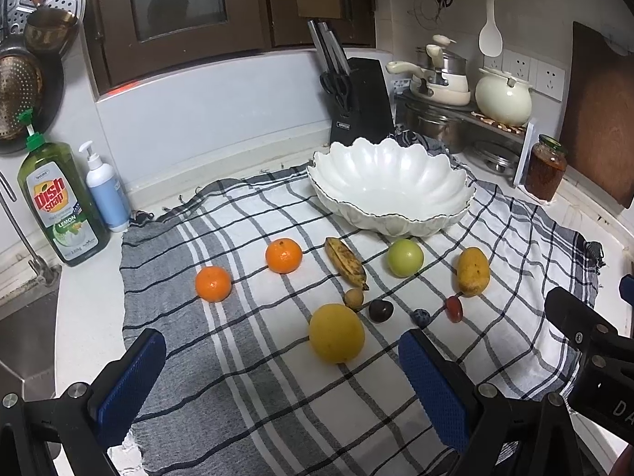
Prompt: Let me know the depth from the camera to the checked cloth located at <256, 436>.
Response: 22.0 centimetres

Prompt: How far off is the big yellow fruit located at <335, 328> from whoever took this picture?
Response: 25.3 centimetres

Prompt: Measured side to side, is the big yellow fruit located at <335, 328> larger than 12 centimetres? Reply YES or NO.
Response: NO

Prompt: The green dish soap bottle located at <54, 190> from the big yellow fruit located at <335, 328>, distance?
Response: 46.4 centimetres

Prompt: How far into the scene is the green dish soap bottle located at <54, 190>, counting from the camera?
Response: 34.4 centimetres

